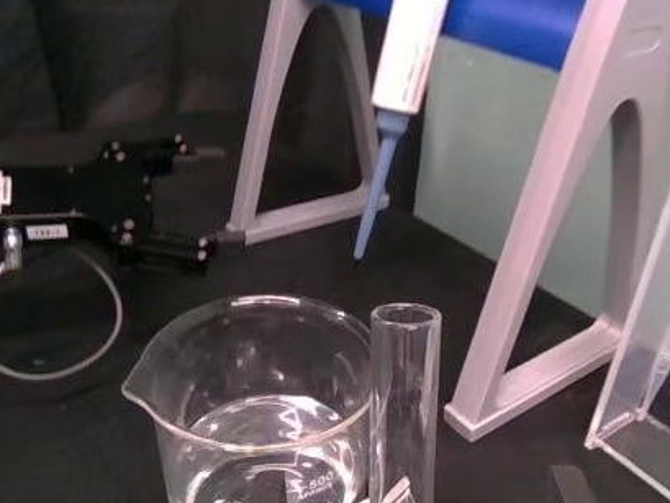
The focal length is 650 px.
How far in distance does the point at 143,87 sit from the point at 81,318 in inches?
17.50

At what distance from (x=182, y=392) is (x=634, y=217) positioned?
279 mm

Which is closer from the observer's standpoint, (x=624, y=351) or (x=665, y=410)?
(x=624, y=351)

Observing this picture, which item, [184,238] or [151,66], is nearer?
[184,238]

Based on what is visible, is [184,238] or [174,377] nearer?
[174,377]

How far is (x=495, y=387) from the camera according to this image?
0.369 meters

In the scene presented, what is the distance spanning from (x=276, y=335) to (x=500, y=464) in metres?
0.162

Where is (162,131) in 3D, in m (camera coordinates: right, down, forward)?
(-0.210, -0.146, 0.812)

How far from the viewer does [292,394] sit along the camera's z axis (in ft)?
1.020

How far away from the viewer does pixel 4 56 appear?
71.7cm

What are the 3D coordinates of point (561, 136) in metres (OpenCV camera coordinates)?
(0.110, -0.055, 0.309)

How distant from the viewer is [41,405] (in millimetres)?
397

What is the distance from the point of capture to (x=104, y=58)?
2.591 ft

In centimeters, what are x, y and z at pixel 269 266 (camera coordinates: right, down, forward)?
(-5.5, 1.3, 55.1)

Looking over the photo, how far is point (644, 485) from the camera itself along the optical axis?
346 millimetres

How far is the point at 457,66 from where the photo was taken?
36.91 inches

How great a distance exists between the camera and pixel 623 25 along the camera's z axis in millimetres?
289

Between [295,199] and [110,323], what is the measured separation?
0.256 m

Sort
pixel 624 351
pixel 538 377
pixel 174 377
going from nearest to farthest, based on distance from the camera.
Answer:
pixel 174 377 < pixel 624 351 < pixel 538 377

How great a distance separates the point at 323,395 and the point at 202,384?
5.7 centimetres

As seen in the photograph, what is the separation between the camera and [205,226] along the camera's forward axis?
1.993ft

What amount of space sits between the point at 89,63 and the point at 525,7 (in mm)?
600

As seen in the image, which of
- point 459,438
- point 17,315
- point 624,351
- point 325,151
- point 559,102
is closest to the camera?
point 559,102
